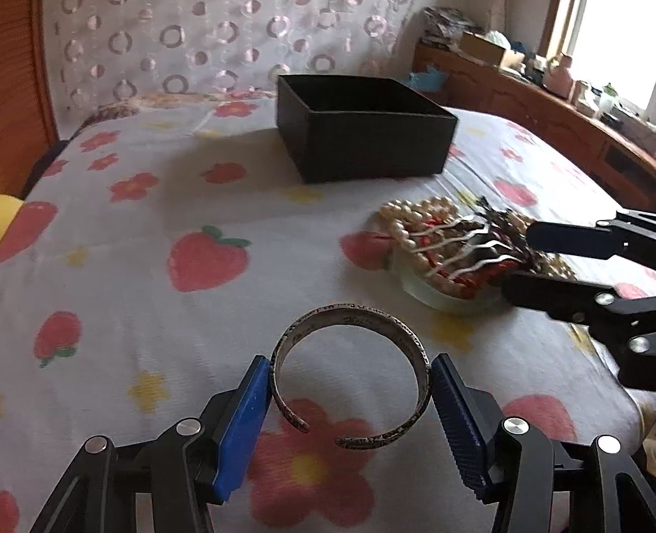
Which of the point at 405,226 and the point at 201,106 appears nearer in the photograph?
the point at 405,226

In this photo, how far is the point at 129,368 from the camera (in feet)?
0.428

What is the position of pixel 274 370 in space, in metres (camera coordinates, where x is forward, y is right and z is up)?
(0.119, -0.020, -0.038)

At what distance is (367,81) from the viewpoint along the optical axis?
31.5 centimetres

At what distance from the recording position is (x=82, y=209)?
0.212 m

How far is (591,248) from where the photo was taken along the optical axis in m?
0.141

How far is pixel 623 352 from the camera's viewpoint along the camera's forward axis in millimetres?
81

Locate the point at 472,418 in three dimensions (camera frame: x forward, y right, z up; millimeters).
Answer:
(73, 36, -38)

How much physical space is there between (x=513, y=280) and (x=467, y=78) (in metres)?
1.953

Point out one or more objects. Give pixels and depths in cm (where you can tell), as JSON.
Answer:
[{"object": "silver cuff bracelet", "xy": [351, 374]}, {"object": "black box", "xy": [363, 132], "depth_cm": 22.7}]

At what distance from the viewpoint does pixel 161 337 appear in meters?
0.145

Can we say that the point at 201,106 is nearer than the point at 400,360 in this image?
No

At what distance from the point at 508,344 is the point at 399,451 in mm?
87

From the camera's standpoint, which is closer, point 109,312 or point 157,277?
point 109,312

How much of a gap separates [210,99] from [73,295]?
1.308 meters

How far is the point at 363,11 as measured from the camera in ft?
5.468

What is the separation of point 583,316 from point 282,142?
11.07 inches

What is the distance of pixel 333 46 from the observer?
181.5cm
